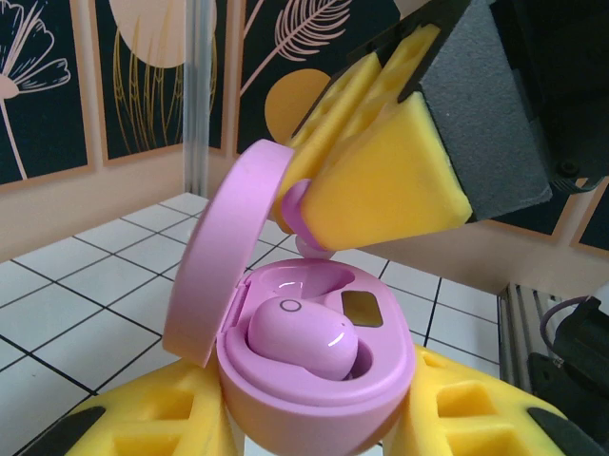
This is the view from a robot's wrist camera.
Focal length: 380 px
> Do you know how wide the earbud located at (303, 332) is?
about 12 millimetres
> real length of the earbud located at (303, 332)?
about 20 millimetres
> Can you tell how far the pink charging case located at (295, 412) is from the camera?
about 59 millimetres
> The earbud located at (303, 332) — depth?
about 66 millimetres
